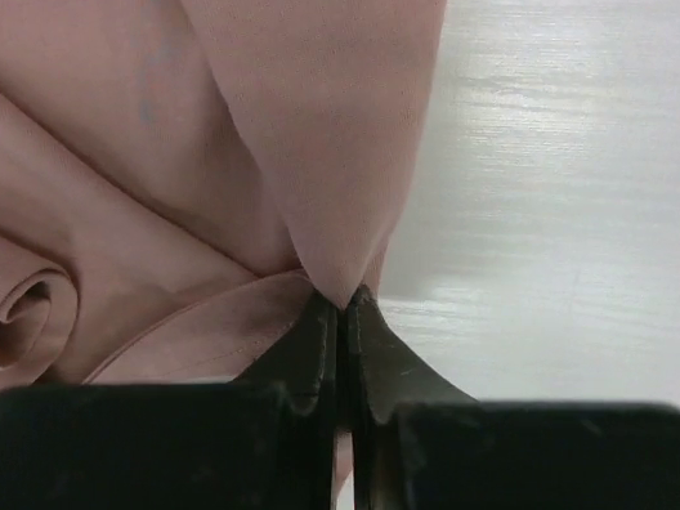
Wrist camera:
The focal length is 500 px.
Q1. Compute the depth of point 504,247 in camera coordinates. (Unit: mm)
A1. 147

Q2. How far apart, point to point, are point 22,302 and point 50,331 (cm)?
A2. 1.4

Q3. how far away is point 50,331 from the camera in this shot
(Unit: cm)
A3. 16.2

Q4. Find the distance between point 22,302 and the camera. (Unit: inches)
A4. 6.0

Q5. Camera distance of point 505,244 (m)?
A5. 0.146

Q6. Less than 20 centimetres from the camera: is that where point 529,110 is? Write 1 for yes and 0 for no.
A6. 1

